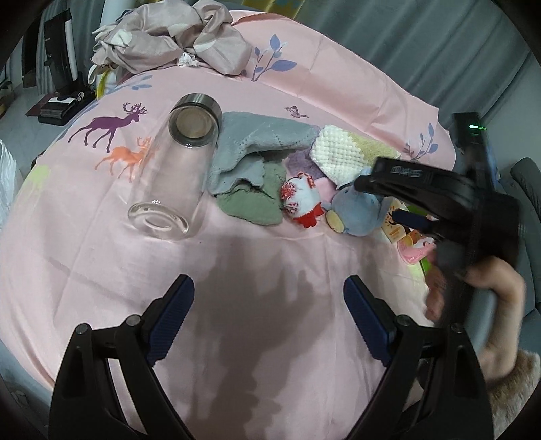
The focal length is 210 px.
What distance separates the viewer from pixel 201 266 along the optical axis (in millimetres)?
170

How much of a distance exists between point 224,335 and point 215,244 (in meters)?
0.08

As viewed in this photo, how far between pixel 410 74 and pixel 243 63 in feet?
3.11

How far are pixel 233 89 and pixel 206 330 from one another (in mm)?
411

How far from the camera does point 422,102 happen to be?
0.50 m

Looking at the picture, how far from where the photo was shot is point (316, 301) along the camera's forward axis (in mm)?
194

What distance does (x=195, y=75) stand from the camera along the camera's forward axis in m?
0.34

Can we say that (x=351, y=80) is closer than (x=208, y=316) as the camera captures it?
No

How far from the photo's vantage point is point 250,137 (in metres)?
0.18

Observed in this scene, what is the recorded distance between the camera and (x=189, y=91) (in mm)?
298

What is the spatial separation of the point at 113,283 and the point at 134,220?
0.06 m

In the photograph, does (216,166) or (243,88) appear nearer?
(216,166)

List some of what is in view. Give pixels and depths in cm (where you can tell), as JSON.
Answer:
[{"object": "glass bottle", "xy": [176, 172]}, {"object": "grey cloth", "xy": [250, 142], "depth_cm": 18.5}]

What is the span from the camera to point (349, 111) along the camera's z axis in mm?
522

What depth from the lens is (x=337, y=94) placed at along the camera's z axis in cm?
48.5

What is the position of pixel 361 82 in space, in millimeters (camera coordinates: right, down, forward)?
(264, -405, 461)

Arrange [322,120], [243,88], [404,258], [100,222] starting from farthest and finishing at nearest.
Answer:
[322,120] > [243,88] > [404,258] > [100,222]

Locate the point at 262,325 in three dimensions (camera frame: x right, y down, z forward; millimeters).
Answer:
(-8, 89, 162)
